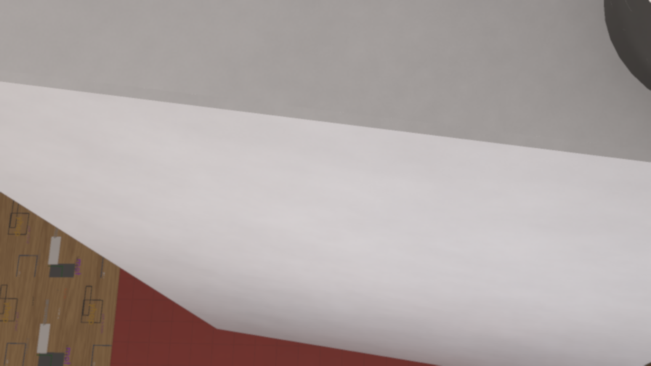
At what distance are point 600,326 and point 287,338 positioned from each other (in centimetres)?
43.5

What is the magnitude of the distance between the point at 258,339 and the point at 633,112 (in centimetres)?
71.3

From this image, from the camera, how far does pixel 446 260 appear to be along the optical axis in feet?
1.510

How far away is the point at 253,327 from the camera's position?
0.897 m

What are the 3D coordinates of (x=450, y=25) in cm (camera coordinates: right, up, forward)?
(4.1, 5.1, 30.2)

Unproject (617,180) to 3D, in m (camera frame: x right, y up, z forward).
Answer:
(0.095, 0.001, 0.302)

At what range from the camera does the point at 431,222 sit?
0.395 meters

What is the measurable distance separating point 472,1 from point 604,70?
48 millimetres

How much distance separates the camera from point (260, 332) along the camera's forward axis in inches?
36.60

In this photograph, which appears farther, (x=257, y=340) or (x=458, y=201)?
(x=257, y=340)

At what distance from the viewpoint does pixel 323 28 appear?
30.7cm

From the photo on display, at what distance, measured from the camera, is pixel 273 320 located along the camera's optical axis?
0.815 m

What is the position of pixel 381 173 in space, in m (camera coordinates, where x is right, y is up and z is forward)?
(0.021, 0.003, 0.340)

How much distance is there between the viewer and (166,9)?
1.038ft

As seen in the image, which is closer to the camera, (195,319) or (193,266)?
(193,266)

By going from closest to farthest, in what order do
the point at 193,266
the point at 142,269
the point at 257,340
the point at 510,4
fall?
the point at 510,4 < the point at 193,266 < the point at 142,269 < the point at 257,340

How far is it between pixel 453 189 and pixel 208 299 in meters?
0.447

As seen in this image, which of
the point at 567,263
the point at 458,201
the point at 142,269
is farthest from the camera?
the point at 142,269

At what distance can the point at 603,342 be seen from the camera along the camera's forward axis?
615mm

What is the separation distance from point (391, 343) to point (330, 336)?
0.060m

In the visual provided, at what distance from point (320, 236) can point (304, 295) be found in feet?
0.642

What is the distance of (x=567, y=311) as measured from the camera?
53.2 centimetres
